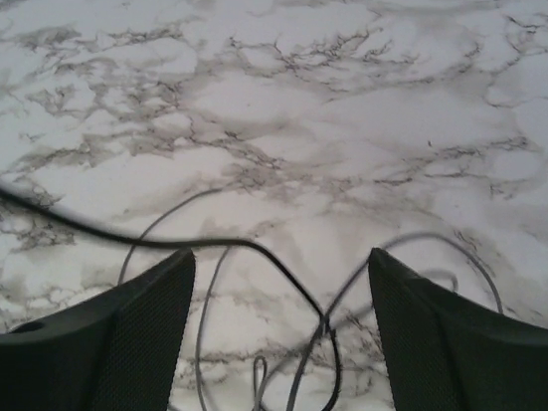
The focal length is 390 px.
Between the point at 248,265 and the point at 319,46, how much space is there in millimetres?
231

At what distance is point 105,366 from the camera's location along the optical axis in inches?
3.13

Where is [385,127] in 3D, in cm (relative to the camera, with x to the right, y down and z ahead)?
(9.8, -6.8, 34.0)

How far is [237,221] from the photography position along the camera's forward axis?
339 mm

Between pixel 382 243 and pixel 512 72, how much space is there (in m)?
0.193

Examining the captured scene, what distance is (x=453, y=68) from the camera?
1.138 ft

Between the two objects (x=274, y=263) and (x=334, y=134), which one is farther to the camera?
(x=334, y=134)

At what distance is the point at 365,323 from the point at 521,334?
224 millimetres

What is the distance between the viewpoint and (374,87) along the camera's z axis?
35.9cm

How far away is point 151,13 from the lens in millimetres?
474

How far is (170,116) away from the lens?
1.325 ft

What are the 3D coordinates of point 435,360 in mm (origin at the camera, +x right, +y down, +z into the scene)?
(36, 35, 85)

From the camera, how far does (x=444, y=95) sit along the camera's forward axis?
0.338m

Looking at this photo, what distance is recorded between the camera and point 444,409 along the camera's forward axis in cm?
8.0

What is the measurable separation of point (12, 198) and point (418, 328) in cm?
44.3

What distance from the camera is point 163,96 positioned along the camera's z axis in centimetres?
41.8

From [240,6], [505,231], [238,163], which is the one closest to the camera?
[505,231]

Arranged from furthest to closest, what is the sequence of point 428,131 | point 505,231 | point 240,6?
1. point 240,6
2. point 428,131
3. point 505,231

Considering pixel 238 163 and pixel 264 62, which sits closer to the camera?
pixel 238 163

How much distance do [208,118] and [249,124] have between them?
0.045 metres

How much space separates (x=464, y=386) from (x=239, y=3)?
464 millimetres

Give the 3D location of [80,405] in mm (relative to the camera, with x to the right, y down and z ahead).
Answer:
(-35, 36, 70)

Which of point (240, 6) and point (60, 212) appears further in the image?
point (240, 6)
